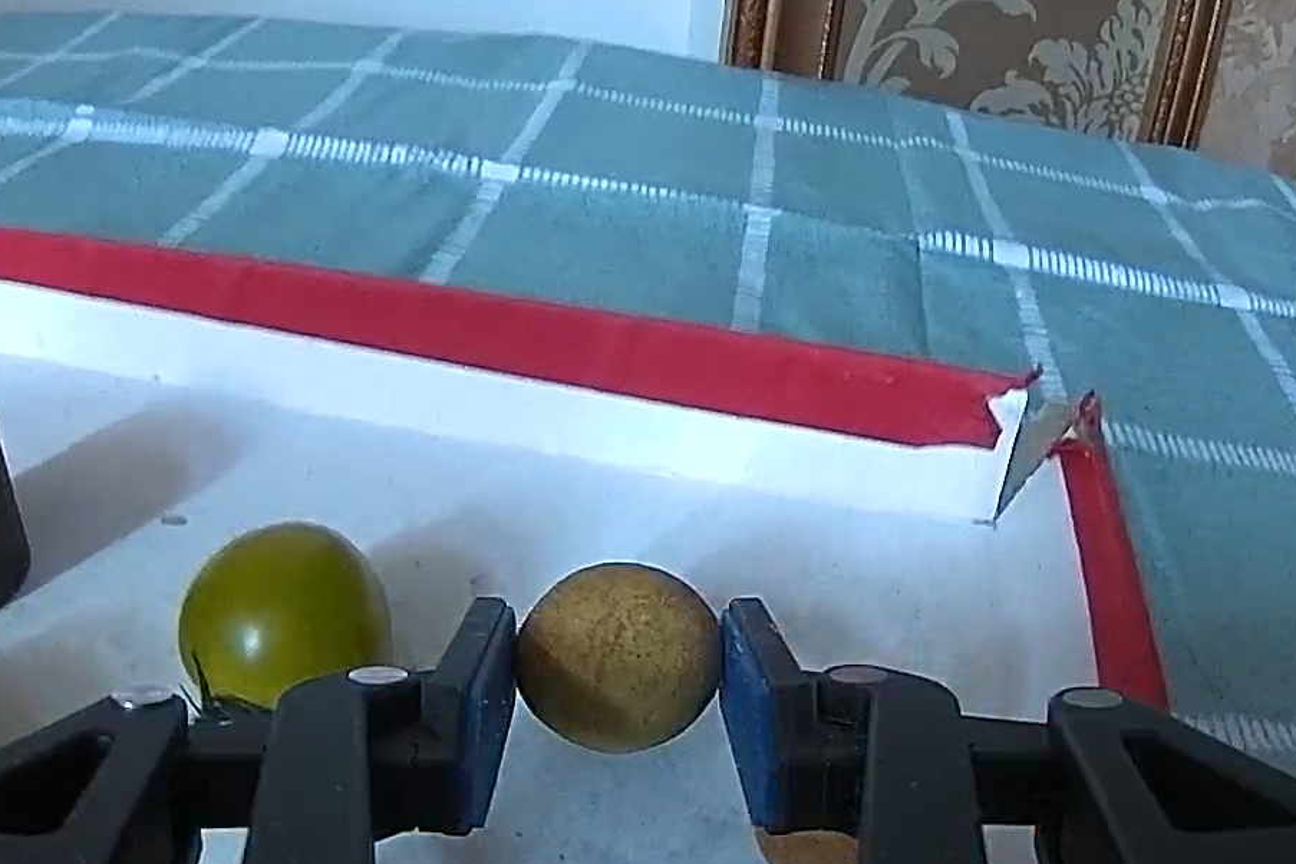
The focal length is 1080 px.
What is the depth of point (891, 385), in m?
0.215
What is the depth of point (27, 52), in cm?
47.0
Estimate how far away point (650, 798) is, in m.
0.161
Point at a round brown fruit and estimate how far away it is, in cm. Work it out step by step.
Pixel: (620, 649)
Edge pixels: (618, 563), (618, 752)
Span in the image = 752 - 563 = 189 px
True span ≈ 2.4 cm
Distance from the camera = focal length · true span / span in the image = 1080 · 2.4 / 189 = 13.7 cm
